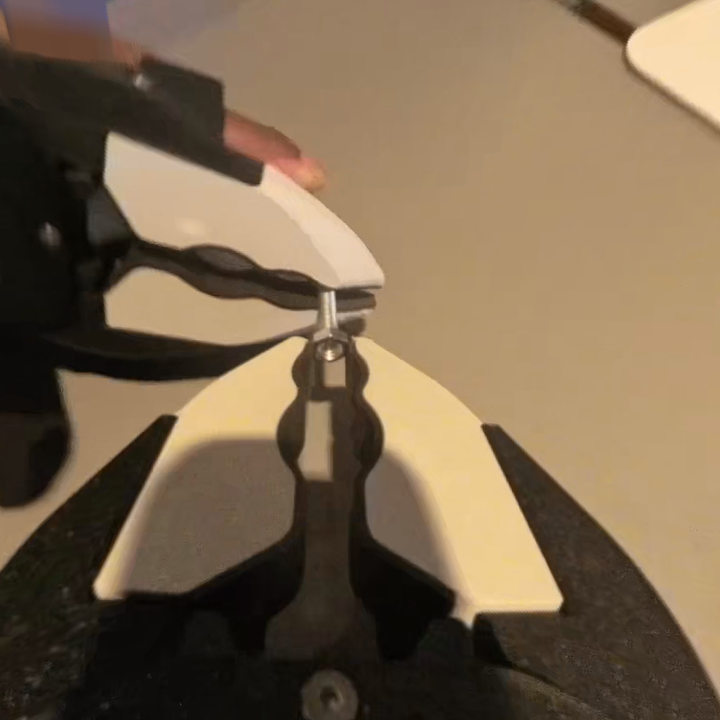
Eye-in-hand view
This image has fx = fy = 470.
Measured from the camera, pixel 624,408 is 19 cm away.
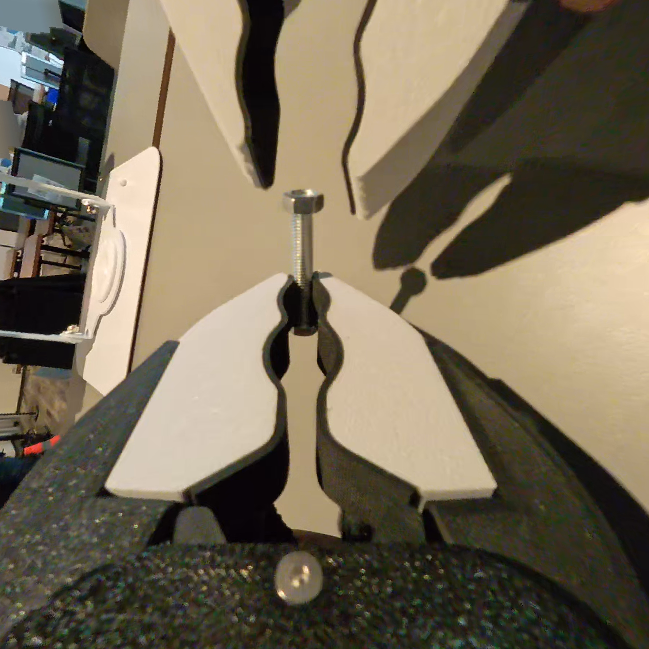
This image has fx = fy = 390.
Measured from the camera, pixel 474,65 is 7 cm away.
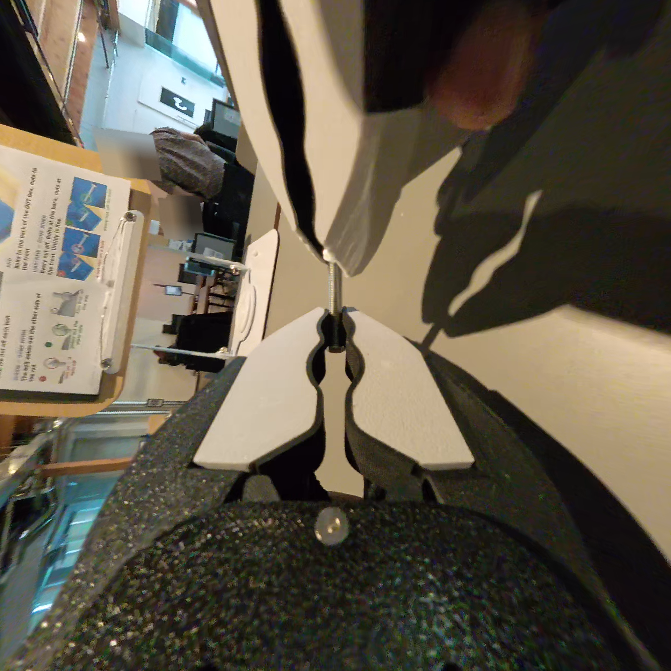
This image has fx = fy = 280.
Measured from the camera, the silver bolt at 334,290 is 12 cm away.
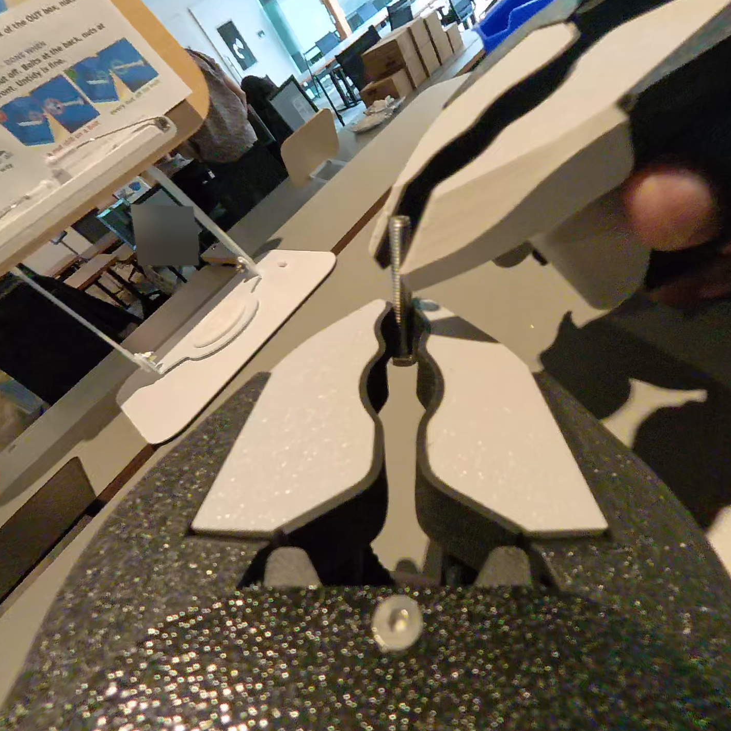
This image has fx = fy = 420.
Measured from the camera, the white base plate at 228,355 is 37 cm away.
